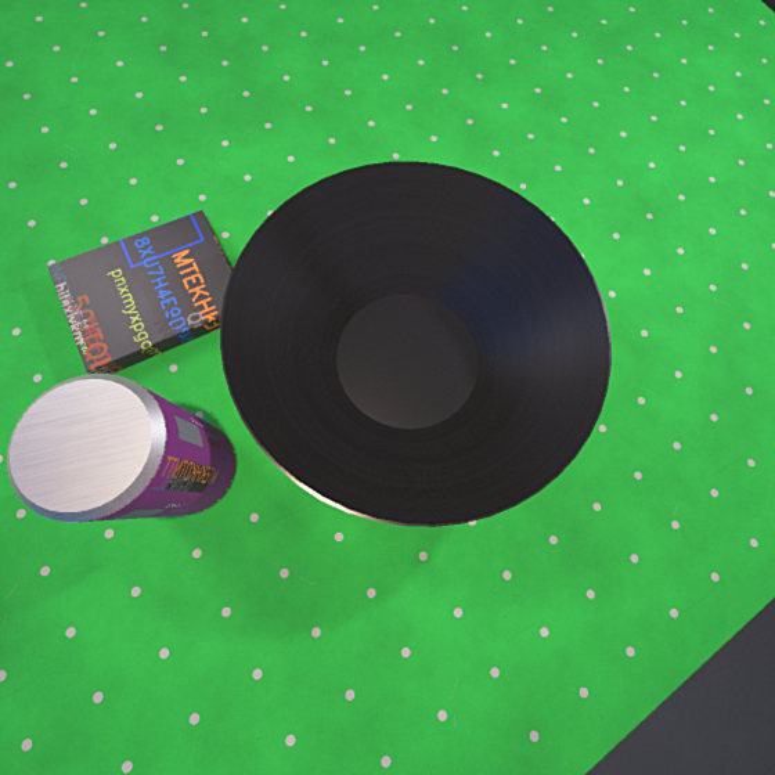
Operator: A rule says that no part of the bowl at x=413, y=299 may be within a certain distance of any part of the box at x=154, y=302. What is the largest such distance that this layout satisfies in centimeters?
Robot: 4
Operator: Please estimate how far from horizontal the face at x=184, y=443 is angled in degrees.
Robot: 90
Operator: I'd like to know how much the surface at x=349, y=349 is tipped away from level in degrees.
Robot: 0
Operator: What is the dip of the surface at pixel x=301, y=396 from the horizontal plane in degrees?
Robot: 46
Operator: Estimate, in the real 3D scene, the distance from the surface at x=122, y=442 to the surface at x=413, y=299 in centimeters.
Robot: 23
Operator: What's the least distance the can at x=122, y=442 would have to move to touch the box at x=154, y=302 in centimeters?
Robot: 6
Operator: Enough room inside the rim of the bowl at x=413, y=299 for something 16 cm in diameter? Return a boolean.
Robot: true
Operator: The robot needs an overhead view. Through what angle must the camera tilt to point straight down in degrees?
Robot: 16
